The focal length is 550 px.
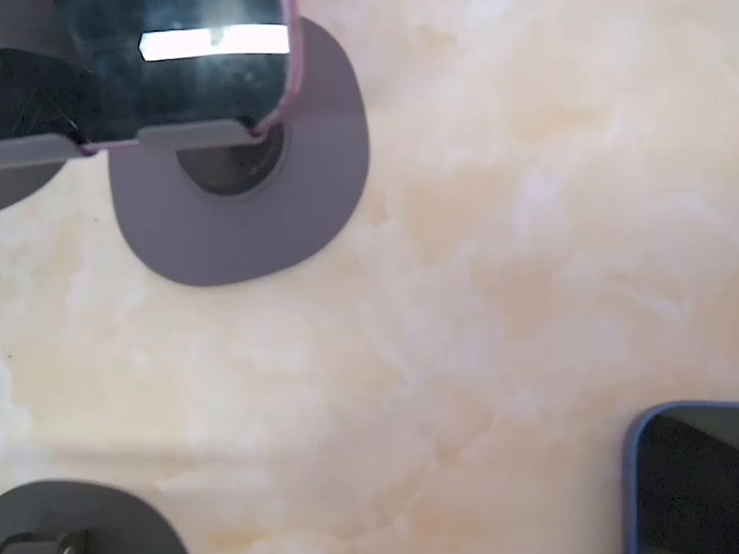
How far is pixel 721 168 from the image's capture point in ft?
0.515

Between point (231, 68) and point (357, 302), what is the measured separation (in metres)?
0.072

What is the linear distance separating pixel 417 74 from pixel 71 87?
0.101 metres

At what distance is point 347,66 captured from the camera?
17.9 centimetres

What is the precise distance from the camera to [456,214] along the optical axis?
0.162 meters

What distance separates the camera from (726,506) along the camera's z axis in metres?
0.124

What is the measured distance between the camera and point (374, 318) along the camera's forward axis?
0.157 metres

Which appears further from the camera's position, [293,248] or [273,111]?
[293,248]

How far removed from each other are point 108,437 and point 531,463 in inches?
4.74

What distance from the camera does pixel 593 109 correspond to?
0.166 m

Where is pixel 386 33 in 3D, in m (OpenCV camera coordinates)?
(0.005, -0.068, 0.181)

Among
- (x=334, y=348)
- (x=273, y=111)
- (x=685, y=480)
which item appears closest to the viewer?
(x=273, y=111)

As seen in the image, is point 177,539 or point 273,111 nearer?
point 273,111

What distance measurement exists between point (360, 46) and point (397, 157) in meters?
0.037

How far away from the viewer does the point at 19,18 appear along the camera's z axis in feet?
0.340

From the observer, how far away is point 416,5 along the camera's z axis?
183 mm

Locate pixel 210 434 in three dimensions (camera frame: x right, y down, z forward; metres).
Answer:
(-0.046, 0.043, 0.153)

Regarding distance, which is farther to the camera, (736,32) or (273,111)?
(736,32)

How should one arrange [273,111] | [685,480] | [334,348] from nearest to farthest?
1. [273,111]
2. [685,480]
3. [334,348]

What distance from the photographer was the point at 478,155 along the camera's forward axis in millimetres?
166

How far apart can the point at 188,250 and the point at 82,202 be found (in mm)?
41

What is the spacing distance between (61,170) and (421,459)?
0.144m

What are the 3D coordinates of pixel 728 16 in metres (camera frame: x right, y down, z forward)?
(0.099, -0.066, 0.169)
